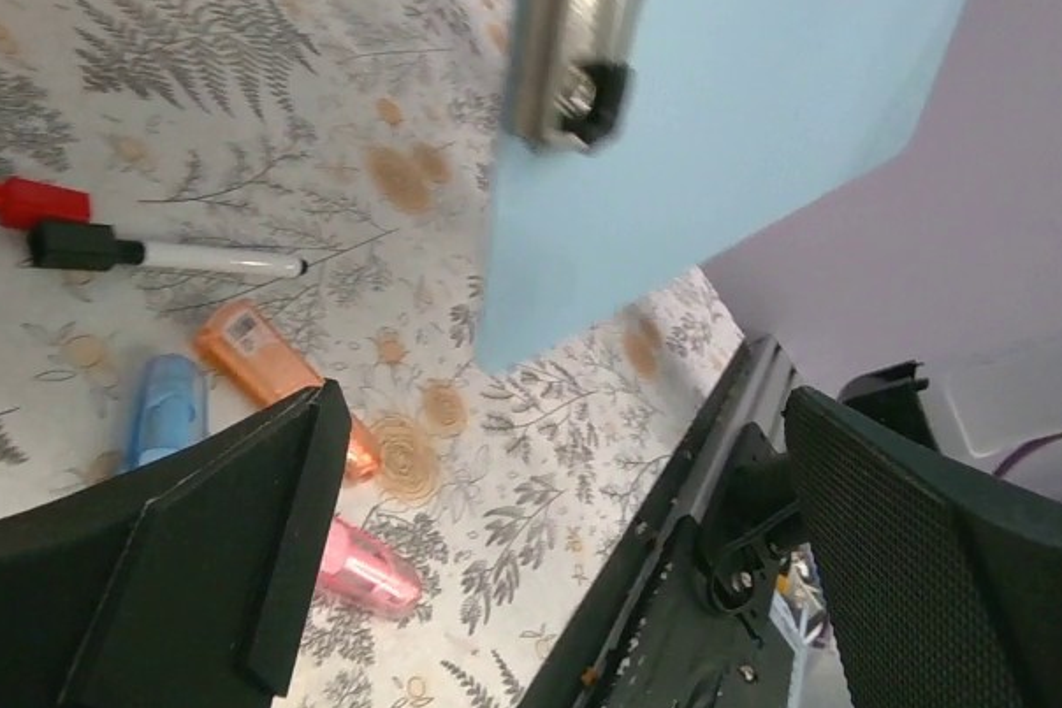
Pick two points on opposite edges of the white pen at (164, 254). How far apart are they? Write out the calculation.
Actual span ≈ 10.2 cm
Edges: (28, 242), (306, 267)
Apparent span = √((306 - 28)² + (267 - 242)²) = 279 px
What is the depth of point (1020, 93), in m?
0.69
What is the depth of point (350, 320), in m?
0.34
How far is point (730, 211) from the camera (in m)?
0.25
